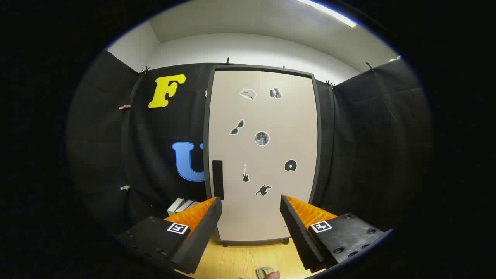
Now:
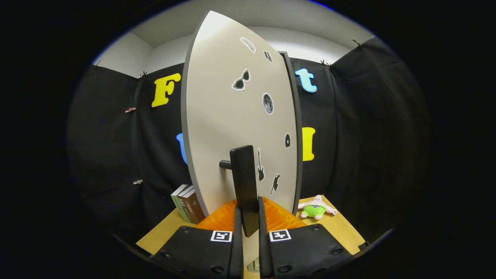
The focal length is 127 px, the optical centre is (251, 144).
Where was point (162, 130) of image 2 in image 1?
[157, 136]
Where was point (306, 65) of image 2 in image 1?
hidden
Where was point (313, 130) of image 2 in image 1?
hidden
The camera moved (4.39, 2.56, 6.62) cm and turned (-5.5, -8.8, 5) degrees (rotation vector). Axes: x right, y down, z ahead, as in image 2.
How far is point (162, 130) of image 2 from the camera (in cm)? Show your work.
In image 1: (157, 136)
Lens distortion: too large to triangulate
Depth by eye ≈ 77.1 cm
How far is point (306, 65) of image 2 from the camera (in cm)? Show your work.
In image 1: hidden, so can't triangulate
Depth by eye ≈ 91.7 cm
